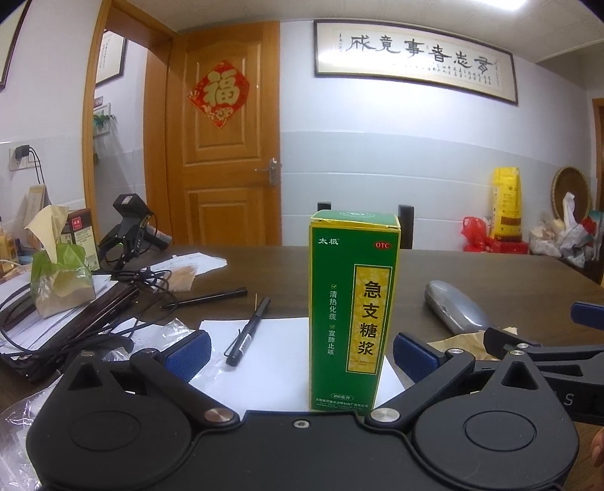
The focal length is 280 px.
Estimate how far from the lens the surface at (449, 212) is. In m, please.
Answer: From where the picture was taken, the surface at (449, 212) is about 1.792 m away.
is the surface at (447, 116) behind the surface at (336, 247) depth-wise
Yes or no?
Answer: Yes
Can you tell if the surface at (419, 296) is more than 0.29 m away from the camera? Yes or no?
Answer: Yes
